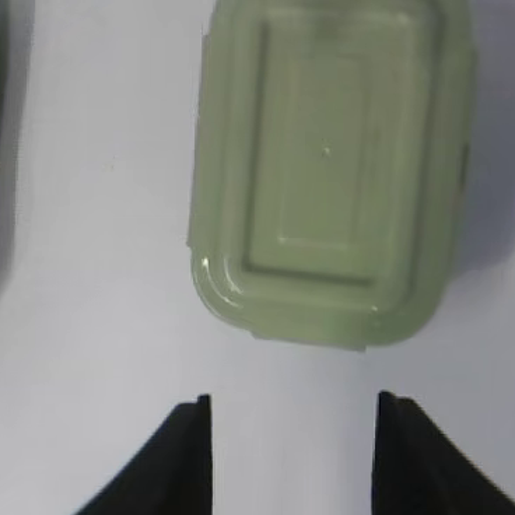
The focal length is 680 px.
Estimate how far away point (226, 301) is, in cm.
27.0
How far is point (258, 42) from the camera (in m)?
0.256
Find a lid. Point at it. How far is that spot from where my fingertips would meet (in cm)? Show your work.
Where the fingertips would meet: at (288, 444), depth ≈ 12.1 cm
Lid: at (337, 94), depth ≈ 25.3 cm
Forward = object depth - fingertip depth = 25.3 - 12.1 = 13.2 cm
Right of the fingertips ≈ 1.7 cm
Down from the fingertips ≈ -10.1 cm
Straight-line distance = sqrt(forward^2 + right^2 + down^2) = sqrt(13.2^2 + 1.7^2 + (-10.1)^2) = 16.7 cm
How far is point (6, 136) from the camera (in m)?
0.347
